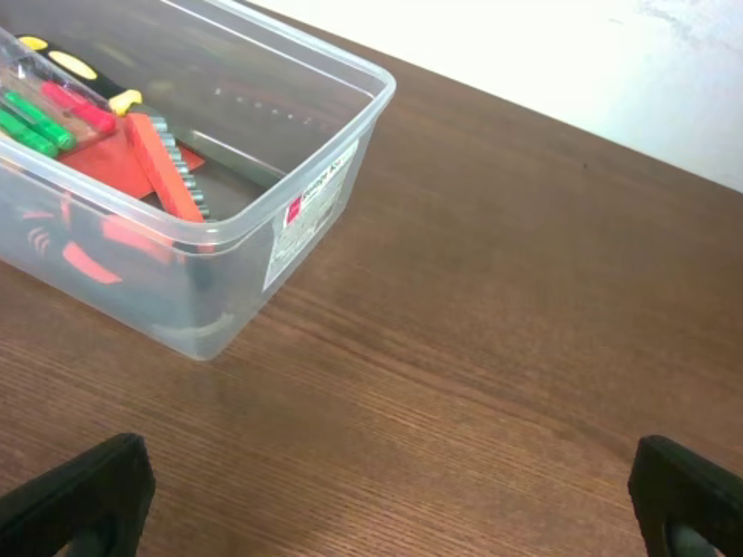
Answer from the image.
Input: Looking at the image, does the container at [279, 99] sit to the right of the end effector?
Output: No
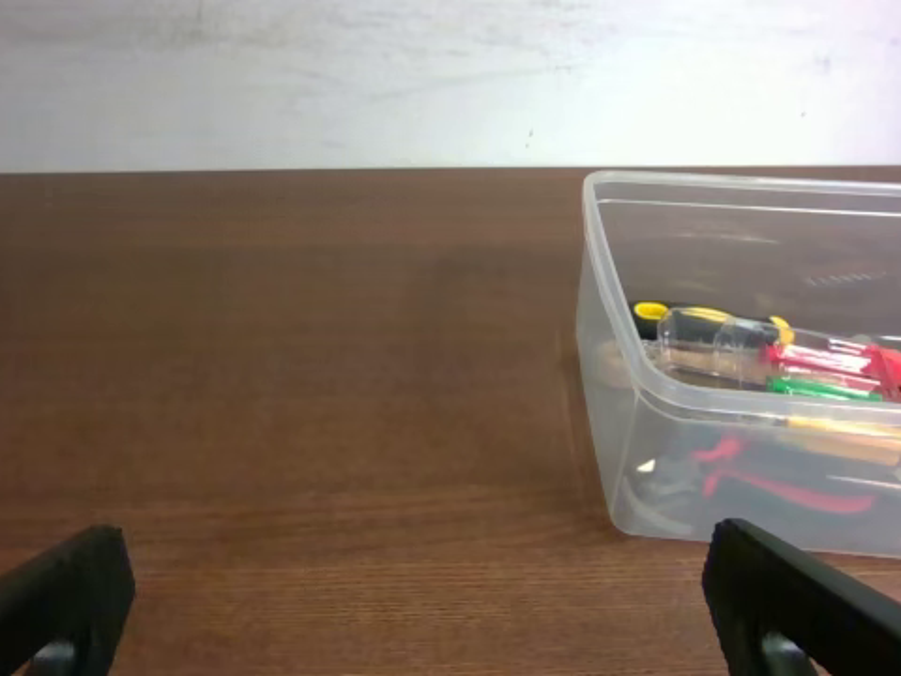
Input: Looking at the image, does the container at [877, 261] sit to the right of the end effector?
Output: Yes
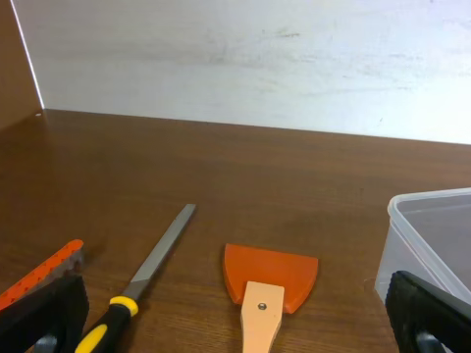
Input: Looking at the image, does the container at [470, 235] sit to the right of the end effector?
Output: Yes
